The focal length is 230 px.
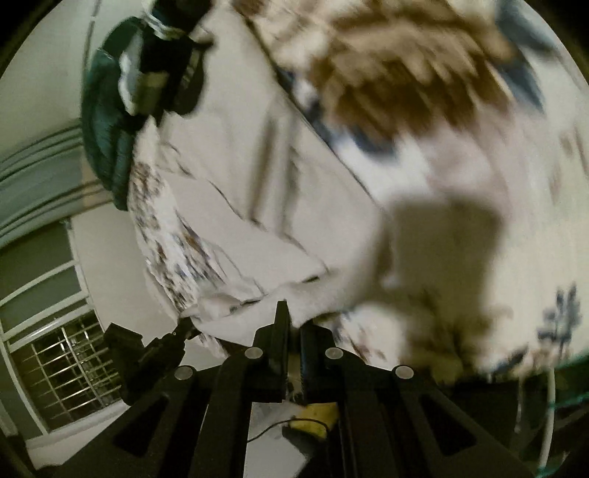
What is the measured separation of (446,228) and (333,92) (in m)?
0.136

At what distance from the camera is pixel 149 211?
71.0cm

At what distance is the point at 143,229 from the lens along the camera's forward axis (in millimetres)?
876

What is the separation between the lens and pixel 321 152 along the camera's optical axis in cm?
17.8

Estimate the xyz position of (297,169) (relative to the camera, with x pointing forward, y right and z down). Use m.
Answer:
(0.199, 0.003, -0.072)

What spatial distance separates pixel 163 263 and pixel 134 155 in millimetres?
477

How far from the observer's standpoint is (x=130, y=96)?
0.278 metres

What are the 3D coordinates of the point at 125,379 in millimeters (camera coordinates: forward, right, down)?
(231, -261, 205)

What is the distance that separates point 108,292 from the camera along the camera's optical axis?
3.529 feet

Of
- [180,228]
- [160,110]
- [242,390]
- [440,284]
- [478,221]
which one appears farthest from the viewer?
[180,228]

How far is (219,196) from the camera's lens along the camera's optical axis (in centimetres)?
29.3

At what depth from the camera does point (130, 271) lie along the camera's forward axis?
46.83 inches

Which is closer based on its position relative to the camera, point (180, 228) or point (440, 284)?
point (440, 284)

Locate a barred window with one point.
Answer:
[74, 368]

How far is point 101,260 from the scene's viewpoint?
1089 millimetres

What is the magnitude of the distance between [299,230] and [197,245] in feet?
1.021

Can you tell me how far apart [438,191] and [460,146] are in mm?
36

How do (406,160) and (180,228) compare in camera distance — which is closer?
(406,160)
